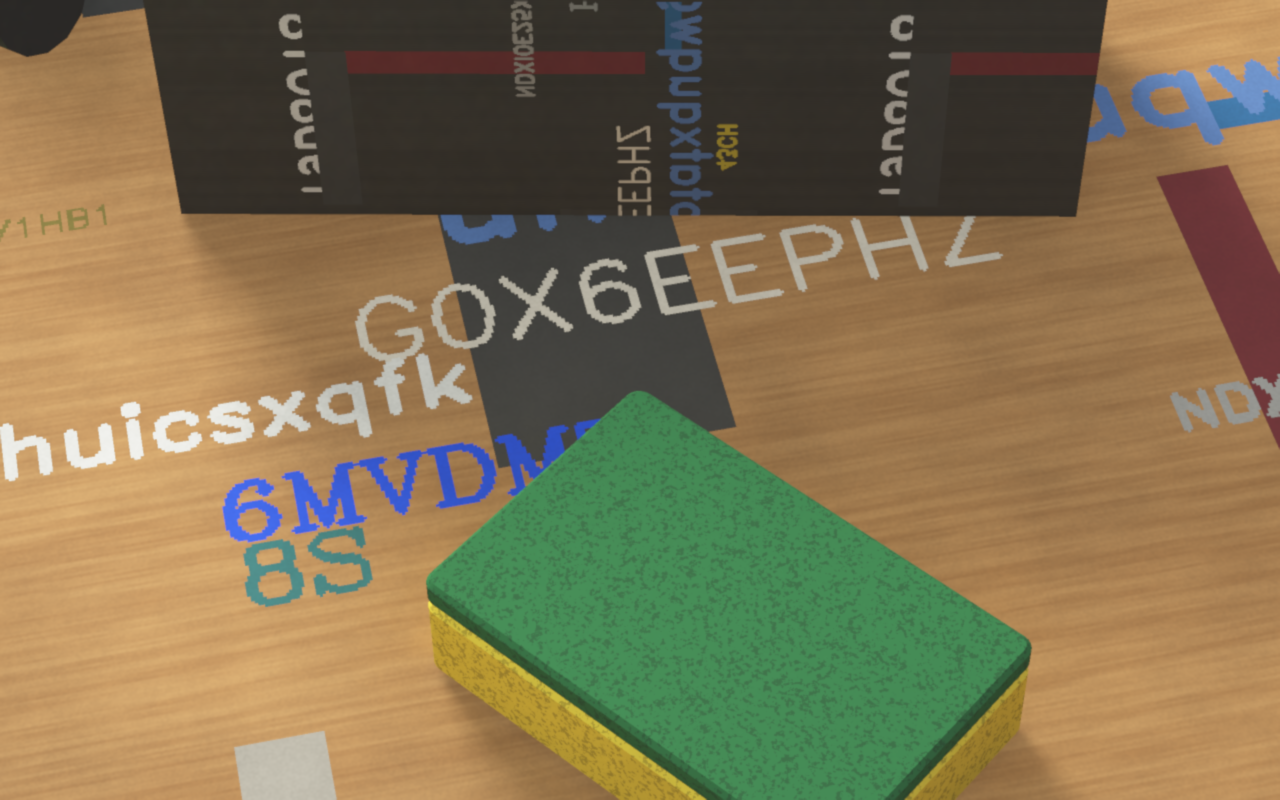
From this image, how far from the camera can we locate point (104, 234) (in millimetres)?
655

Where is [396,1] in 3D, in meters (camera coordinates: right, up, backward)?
(-0.048, 0.079, -0.609)

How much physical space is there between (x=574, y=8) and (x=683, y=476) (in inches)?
3.97

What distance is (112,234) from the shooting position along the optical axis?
65.5 cm

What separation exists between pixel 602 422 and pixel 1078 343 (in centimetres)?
11.0

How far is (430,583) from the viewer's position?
1.839ft

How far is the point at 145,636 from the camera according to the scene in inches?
23.11

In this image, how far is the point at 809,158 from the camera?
2.106 ft

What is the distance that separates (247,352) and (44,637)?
79mm

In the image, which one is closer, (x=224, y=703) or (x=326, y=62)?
(x=224, y=703)

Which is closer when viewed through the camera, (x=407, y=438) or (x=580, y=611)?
(x=580, y=611)

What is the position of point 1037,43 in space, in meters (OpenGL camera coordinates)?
(0.080, 0.072, -0.616)

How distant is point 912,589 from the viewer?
1.832ft

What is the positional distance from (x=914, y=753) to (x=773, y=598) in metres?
0.04

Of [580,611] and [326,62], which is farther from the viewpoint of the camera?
[326,62]

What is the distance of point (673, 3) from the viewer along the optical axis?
60.9 cm

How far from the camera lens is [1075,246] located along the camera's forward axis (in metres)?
0.65

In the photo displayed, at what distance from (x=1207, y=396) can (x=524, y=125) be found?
0.15 meters

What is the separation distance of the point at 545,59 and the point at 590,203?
4.3 cm

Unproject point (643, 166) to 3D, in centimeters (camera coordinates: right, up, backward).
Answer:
(0.1, 4.9, -64.4)

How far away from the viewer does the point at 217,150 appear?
642 mm
